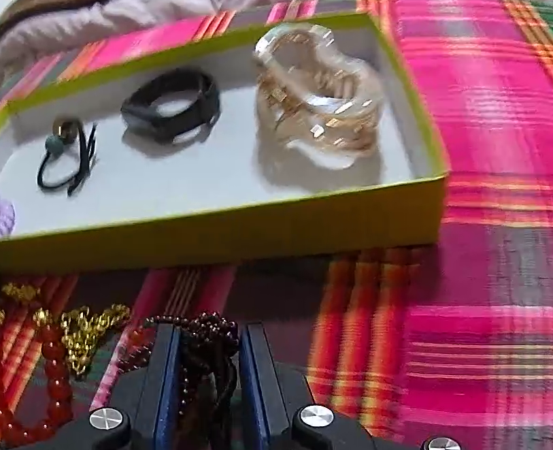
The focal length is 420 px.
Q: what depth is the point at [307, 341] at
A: 5.5 in
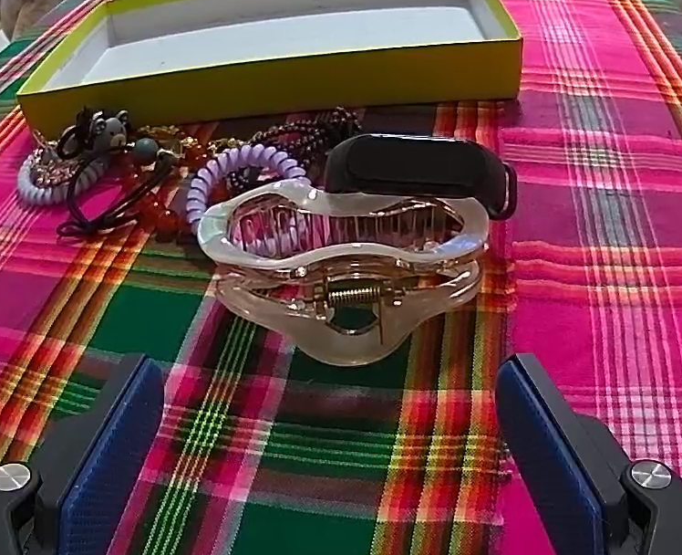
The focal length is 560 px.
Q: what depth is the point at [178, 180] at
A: 10.0 in
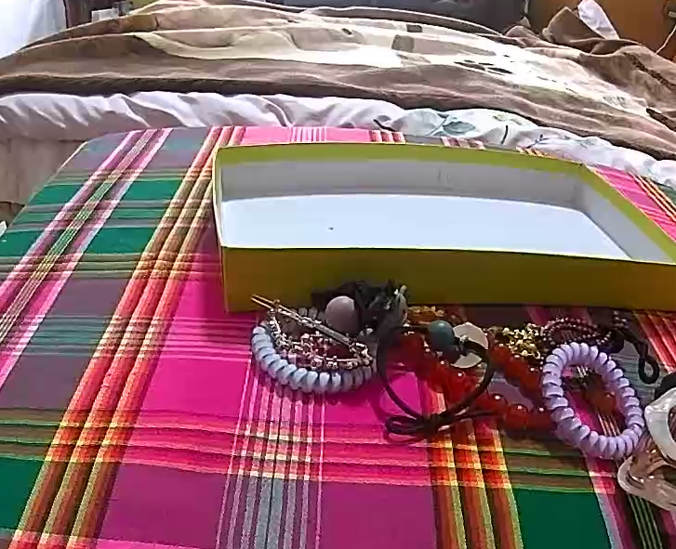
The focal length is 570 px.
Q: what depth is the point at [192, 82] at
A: 32.5 in
